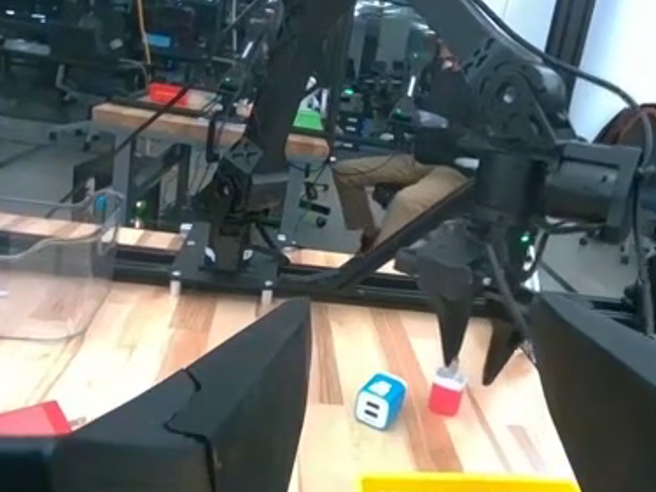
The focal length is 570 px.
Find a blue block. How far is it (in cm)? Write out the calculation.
Pixel: (380, 400)
Opposite edges: (367, 425), (392, 375)
Apparent size = √((392 - 367)² + (425 - 375)²) = 56 px
Actual size ≈ 4.8 cm
Distance from the camera = focal length · actual size / apparent size = 570 · 4.8 / 56 = 48.9 cm
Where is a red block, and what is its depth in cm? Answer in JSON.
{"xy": [37, 419], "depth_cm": 38.7}
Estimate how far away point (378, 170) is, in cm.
257.4
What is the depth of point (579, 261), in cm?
402.2
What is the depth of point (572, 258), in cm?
404.0
